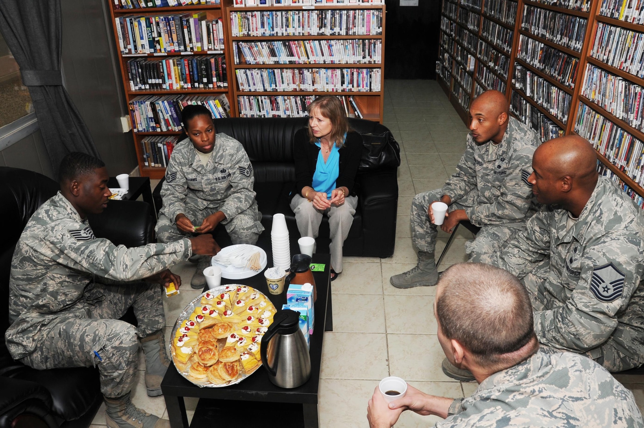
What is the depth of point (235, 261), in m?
2.258
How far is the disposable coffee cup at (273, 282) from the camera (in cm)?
207.6
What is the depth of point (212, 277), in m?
2.113
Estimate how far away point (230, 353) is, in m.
1.705
